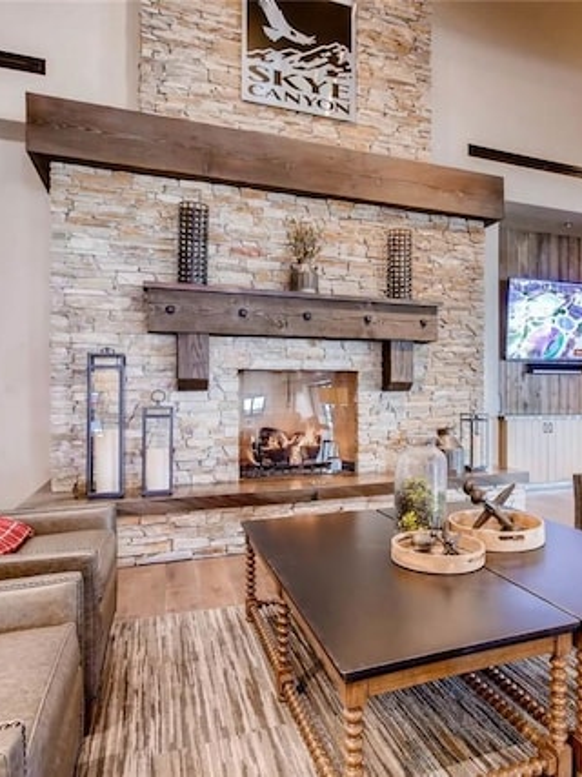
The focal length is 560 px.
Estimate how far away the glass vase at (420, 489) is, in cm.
228.9
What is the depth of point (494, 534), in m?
2.165
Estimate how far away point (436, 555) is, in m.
1.900
